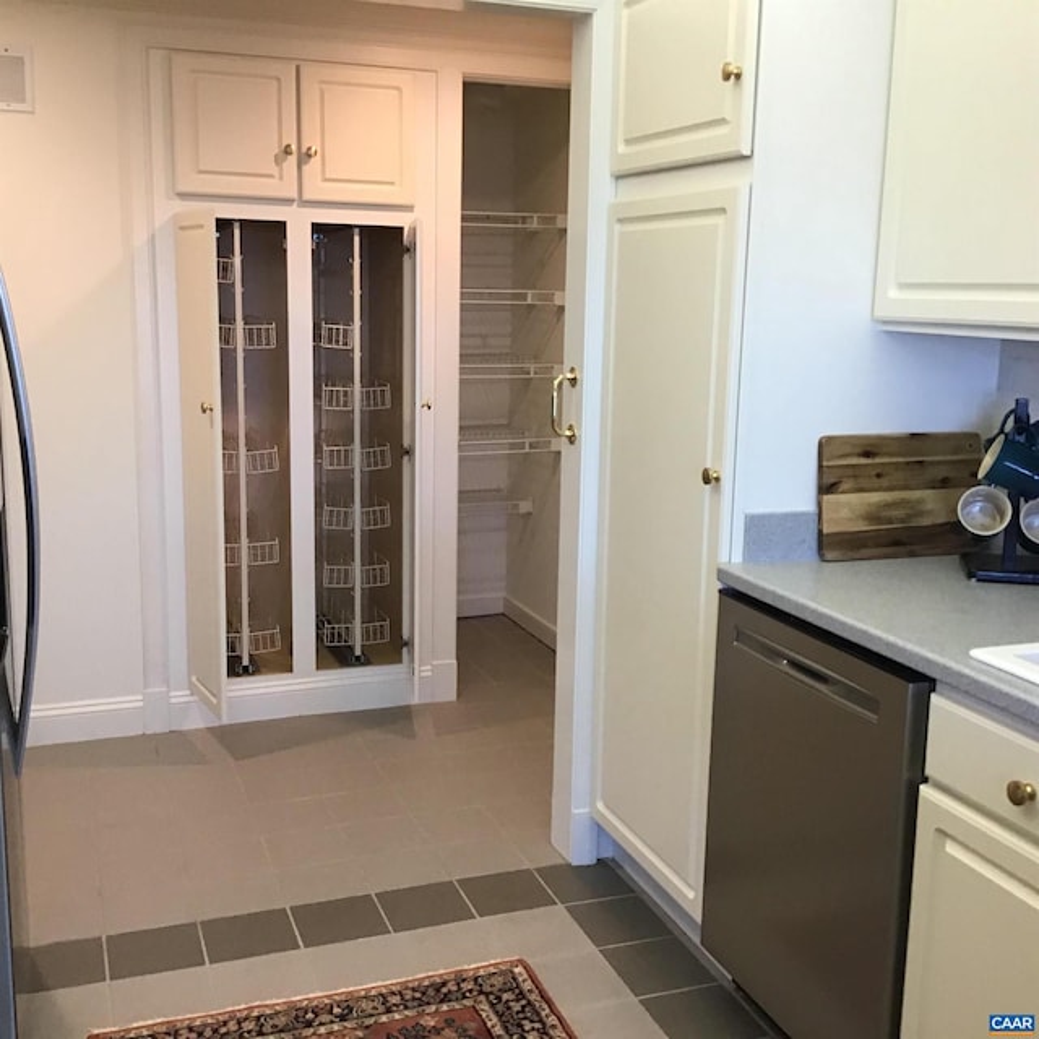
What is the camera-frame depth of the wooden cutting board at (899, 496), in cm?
236.9
